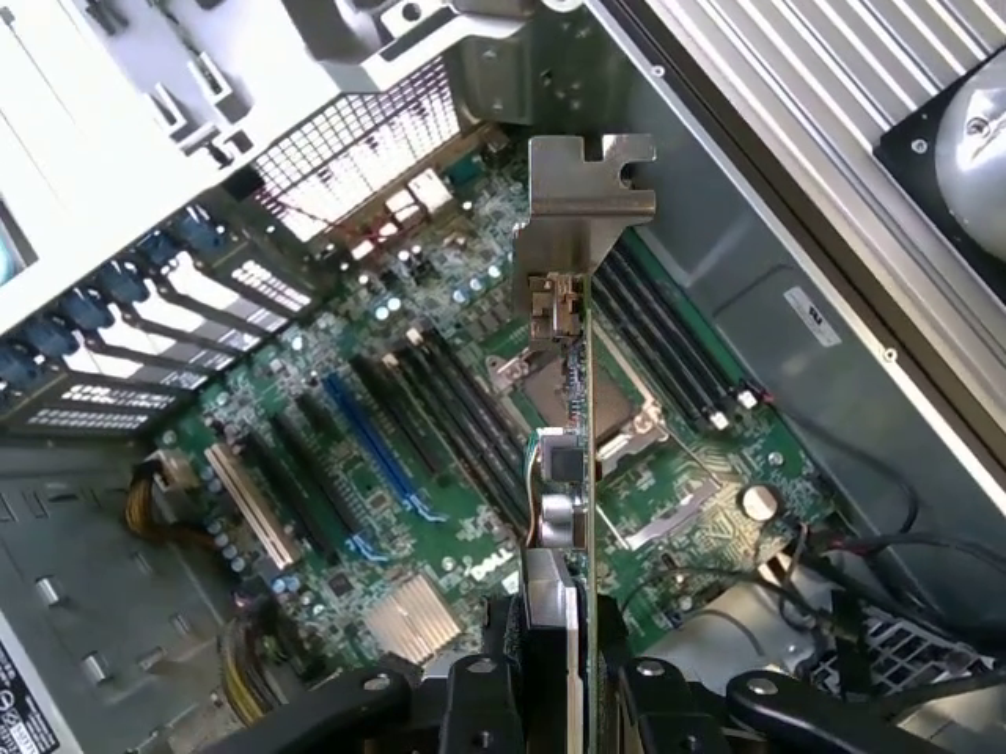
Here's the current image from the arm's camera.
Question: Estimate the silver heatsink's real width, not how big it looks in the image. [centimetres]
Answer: About 4.4 centimetres.

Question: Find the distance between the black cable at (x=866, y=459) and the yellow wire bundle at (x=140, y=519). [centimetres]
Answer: About 36.8 centimetres.

